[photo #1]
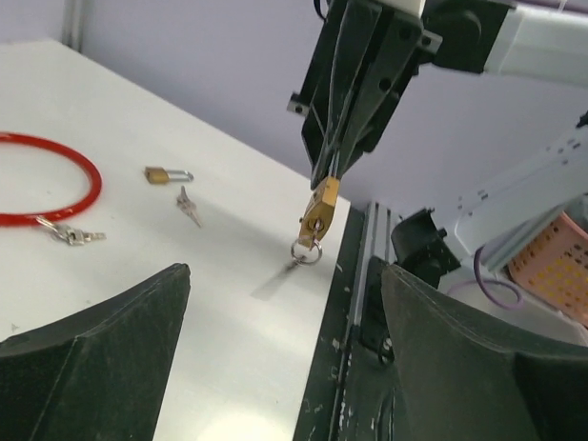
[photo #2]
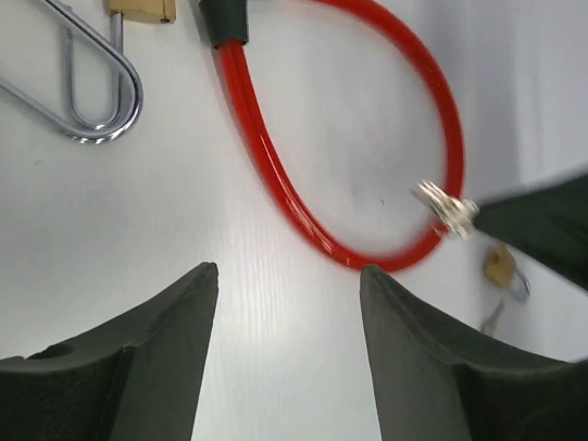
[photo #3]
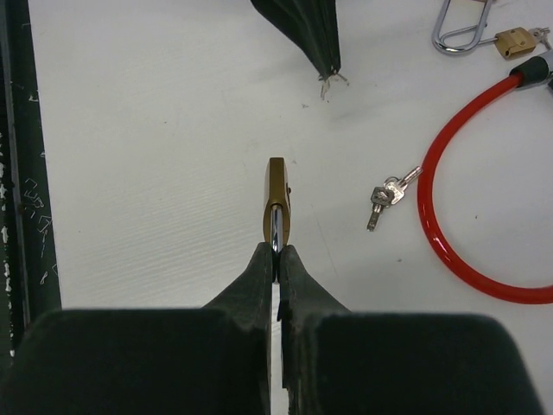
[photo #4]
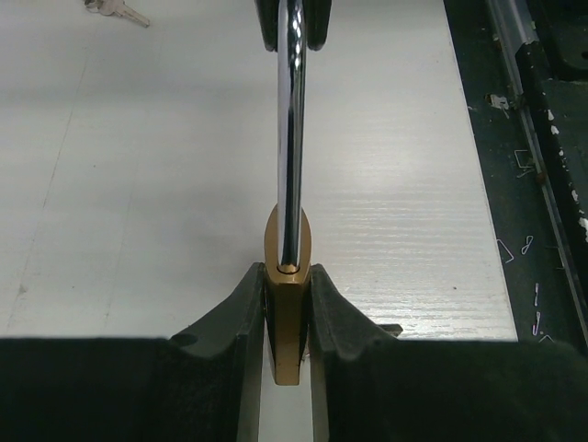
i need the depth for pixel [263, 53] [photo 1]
723 millimetres

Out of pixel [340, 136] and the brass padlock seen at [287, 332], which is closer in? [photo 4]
The brass padlock seen at [287, 332]

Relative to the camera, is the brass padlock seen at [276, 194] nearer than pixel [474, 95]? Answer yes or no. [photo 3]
Yes

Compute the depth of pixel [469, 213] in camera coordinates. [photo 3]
295 millimetres

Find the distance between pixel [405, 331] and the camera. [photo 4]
164 millimetres

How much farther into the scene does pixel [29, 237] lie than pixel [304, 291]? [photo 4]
78 millimetres

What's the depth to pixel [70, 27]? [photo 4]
244 millimetres

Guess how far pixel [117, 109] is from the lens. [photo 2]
192 millimetres

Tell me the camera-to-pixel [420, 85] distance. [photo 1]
689 millimetres

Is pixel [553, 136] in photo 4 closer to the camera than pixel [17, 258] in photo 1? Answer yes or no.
Yes

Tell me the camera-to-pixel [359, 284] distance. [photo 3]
284 millimetres

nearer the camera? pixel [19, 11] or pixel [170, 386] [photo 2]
Pixel [170, 386]

